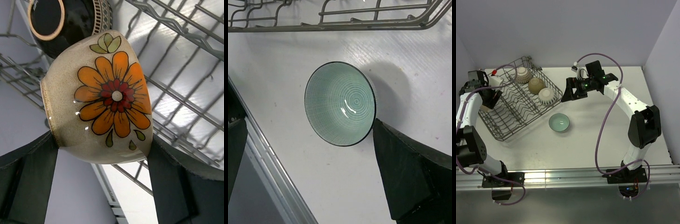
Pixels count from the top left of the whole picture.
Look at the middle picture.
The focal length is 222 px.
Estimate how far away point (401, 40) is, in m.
0.287
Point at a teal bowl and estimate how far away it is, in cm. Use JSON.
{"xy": [340, 104], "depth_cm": 34.0}
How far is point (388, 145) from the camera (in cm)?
11.5
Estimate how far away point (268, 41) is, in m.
0.459
